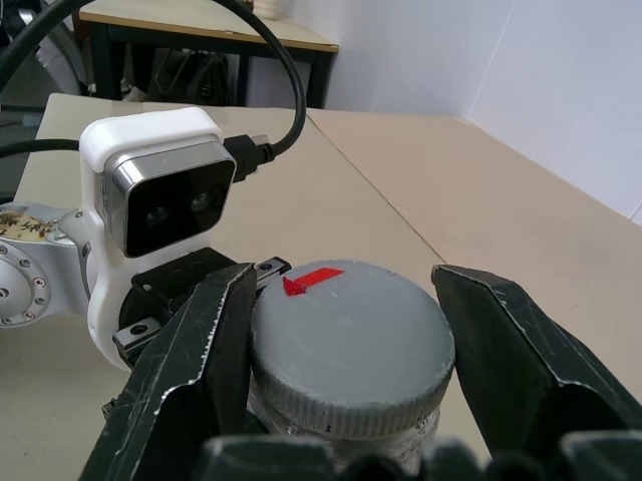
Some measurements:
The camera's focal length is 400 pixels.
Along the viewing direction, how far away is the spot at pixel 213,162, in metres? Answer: about 0.131 m
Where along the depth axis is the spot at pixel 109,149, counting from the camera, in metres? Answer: about 0.115 m
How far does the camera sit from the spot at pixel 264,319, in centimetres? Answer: about 8.7 cm
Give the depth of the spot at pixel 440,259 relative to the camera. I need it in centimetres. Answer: about 41.0 cm
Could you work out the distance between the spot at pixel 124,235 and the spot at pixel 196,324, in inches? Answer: about 2.8 in
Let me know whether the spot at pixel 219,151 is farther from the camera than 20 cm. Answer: no
